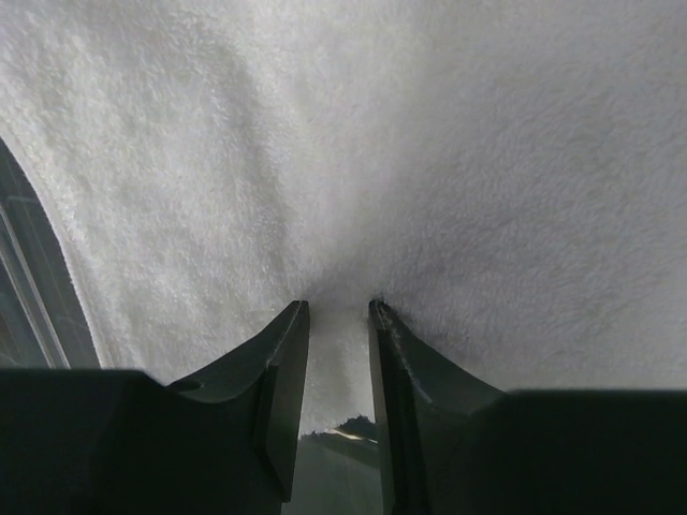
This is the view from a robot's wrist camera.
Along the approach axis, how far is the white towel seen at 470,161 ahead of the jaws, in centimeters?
Approx. 1.4 cm.
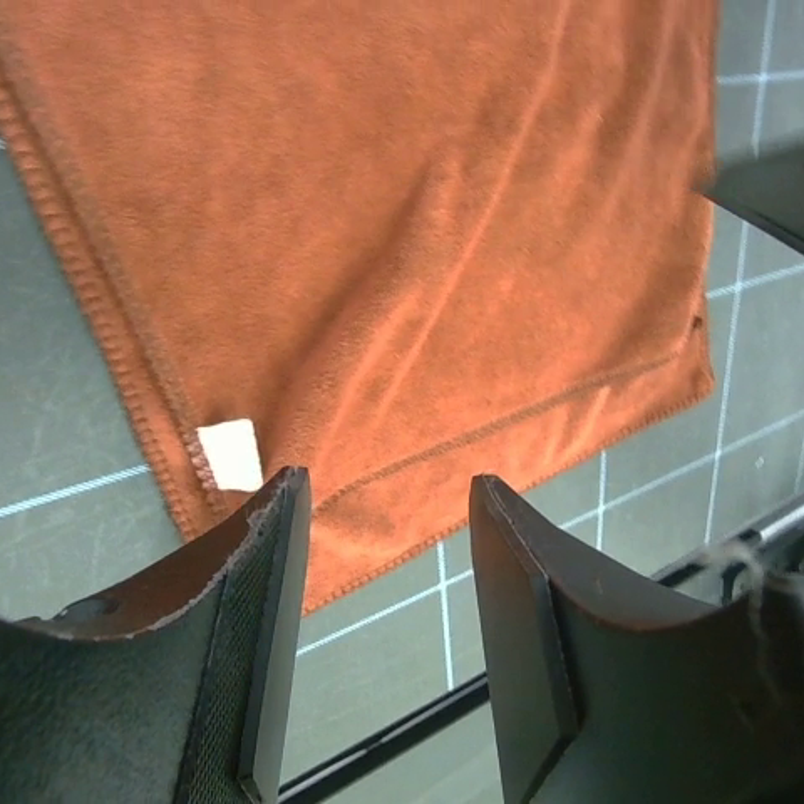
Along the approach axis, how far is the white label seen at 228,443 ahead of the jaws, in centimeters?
Approx. 5.5 cm.
